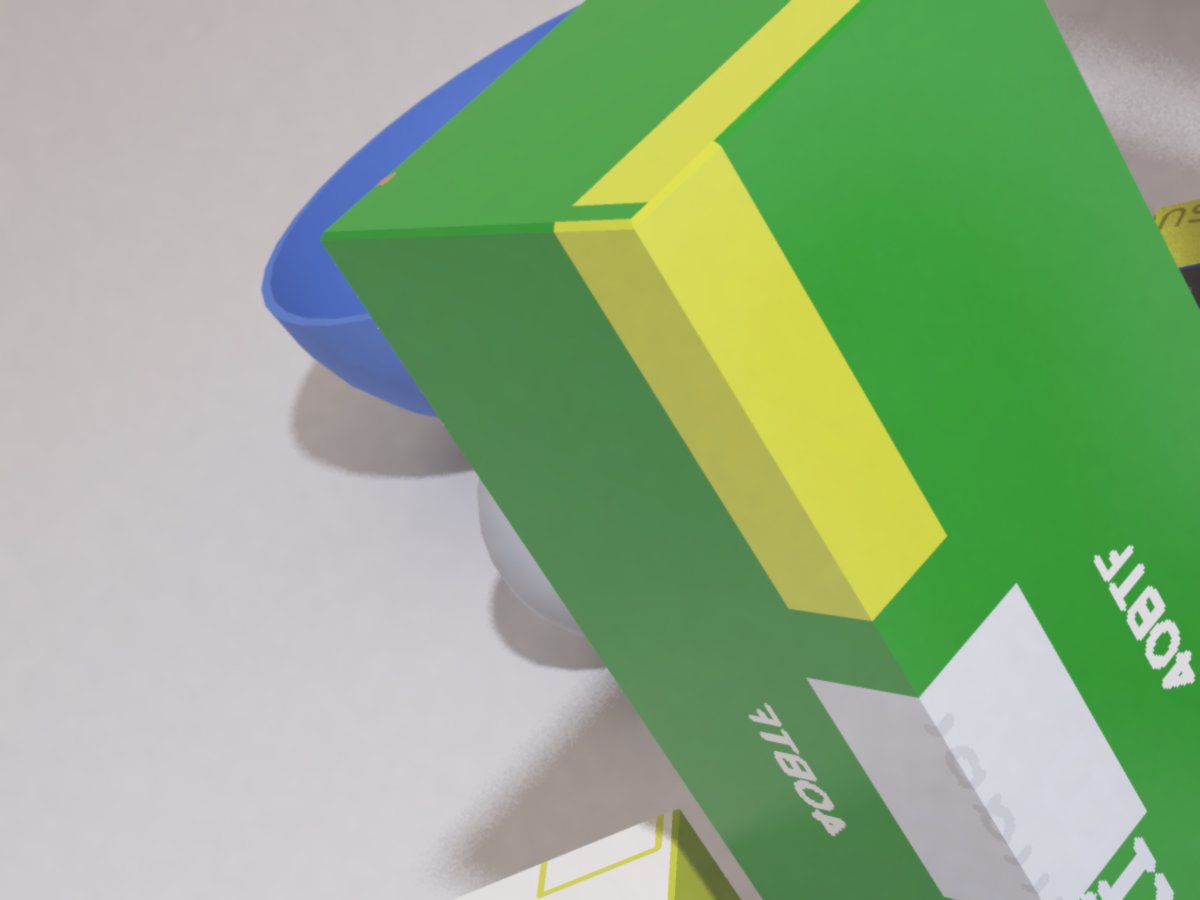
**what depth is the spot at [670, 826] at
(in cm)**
40.2

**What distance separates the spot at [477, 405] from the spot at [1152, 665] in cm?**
9.4

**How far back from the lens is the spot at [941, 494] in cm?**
30.6

